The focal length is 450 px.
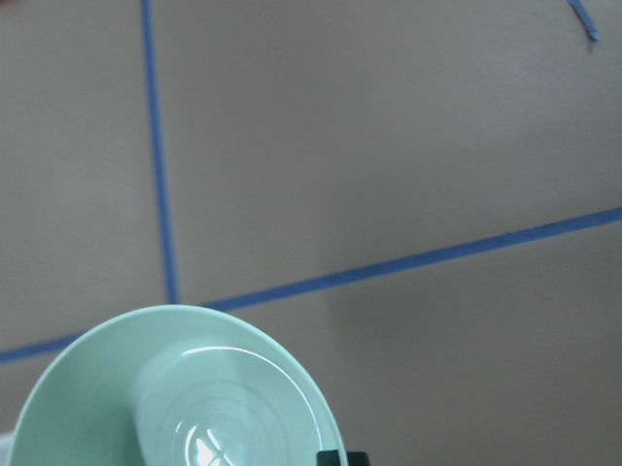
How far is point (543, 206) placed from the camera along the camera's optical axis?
341 mm

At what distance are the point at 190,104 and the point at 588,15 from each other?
0.36 metres

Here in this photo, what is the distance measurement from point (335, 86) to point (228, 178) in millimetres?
126

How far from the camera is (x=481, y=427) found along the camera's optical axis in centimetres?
29.5

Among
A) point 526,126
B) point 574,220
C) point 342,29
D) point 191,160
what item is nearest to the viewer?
point 574,220

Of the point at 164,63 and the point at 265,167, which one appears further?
the point at 164,63

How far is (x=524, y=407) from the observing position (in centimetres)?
29.5

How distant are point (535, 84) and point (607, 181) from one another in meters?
0.10

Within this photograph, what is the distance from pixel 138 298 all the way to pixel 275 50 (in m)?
0.26

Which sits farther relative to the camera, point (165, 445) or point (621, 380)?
point (621, 380)

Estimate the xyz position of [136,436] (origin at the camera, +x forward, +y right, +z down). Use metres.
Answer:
(0.200, -0.077, 0.089)

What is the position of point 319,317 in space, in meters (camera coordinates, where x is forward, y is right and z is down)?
(0.335, 0.006, 0.061)

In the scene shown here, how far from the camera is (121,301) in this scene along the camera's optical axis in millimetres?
360

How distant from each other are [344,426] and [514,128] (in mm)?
266

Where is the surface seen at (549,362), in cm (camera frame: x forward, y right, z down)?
(30.3, 16.0, 8.5)

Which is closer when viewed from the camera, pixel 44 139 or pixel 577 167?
pixel 577 167

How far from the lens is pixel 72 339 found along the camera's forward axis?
35.5cm

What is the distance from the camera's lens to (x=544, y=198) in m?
0.34

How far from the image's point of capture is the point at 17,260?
38.7 centimetres

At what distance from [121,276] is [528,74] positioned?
379mm

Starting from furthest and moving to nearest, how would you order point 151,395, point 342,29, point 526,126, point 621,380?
point 342,29, point 526,126, point 621,380, point 151,395

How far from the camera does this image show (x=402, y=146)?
1.230ft

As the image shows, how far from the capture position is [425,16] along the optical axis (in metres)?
0.42
